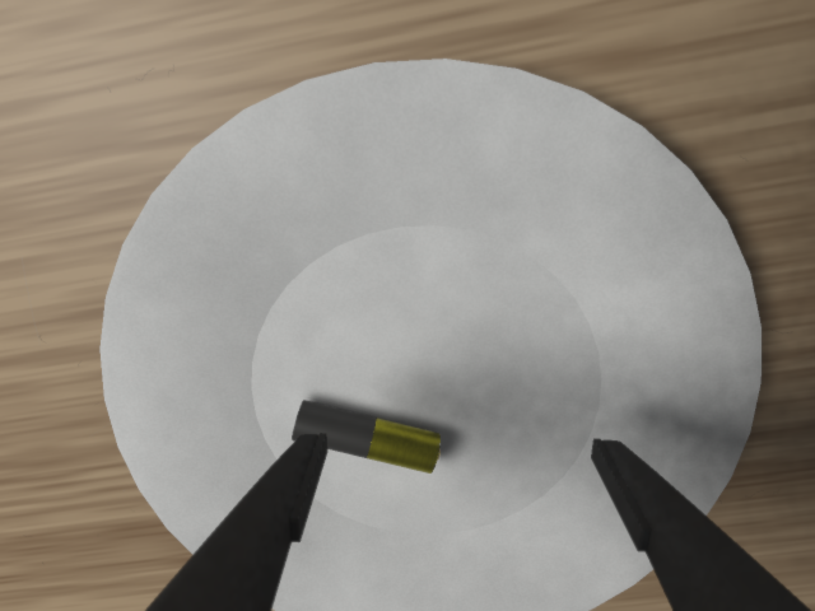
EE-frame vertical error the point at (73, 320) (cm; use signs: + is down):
-2
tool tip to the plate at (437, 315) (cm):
5
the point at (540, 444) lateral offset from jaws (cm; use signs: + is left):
-3
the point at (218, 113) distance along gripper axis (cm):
4
